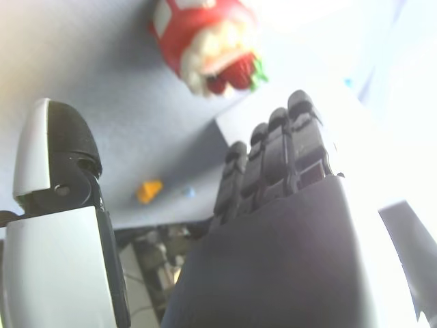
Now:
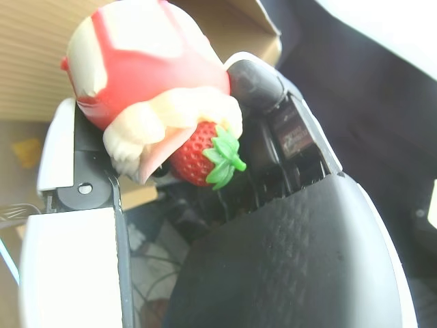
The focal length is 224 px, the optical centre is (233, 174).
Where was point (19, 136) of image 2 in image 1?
[155, 179]
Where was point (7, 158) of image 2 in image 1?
[133, 190]
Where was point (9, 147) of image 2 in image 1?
[143, 183]
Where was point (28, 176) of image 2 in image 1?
[129, 202]
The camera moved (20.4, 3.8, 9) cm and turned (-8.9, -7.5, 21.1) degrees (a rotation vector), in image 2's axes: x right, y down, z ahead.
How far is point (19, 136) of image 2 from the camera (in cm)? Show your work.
In image 1: (155, 179)
Lens distortion: small
Without the rotation = (155, 179) rotated by (8.9, 7.5, -21.1) degrees = (187, 167)
Disparity in x = 187 - 19 = 168 px
Pixels from centre = 187 - 233 = -46 px
Depth = (focal length * move right - pixels from centre * move ahead) / disparity = (224 * 20.4 - (-46) * 9) / 168 = (4569.6 - (-414)) / 168 = 4983.6 / 168 = 29.7 cm
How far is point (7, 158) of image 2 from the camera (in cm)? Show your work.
In image 1: (133, 190)
Lens distortion: too large to triangulate
Depth by eye ≈ 30.0 cm
